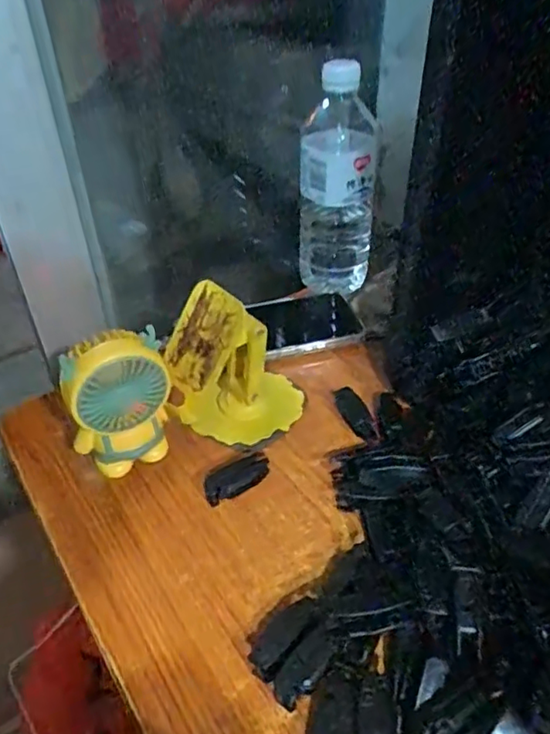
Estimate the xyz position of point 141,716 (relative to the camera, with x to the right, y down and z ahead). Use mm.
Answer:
(-68, 178, 293)

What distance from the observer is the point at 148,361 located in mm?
361

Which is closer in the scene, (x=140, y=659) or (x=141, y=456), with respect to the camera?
(x=140, y=659)

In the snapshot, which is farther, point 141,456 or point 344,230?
point 344,230

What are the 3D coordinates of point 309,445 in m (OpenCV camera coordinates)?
(0.026, 0.059, 0.433)

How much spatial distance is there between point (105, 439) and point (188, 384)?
6.7 cm

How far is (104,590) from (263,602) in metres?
0.099

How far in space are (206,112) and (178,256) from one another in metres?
0.283

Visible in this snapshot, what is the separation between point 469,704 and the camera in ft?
0.864

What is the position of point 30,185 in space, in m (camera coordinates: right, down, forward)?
(-0.280, -0.208, 0.657)

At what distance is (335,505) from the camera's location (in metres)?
0.390

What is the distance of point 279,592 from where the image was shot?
13.50 inches

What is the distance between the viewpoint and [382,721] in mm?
275

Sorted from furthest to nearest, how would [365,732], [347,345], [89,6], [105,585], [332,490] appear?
[347,345]
[332,490]
[105,585]
[89,6]
[365,732]

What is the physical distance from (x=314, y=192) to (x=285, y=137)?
0.096 metres

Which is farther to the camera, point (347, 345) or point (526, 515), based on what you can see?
point (347, 345)

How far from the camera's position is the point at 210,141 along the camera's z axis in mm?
560

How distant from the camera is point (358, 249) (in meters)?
0.580

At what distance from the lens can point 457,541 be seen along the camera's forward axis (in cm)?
32.8

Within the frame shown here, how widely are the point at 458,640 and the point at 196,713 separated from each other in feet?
0.456

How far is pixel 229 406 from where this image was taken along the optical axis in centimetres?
45.1

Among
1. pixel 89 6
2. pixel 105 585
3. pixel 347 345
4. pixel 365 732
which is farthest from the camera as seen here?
pixel 347 345

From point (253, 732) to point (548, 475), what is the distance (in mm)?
210
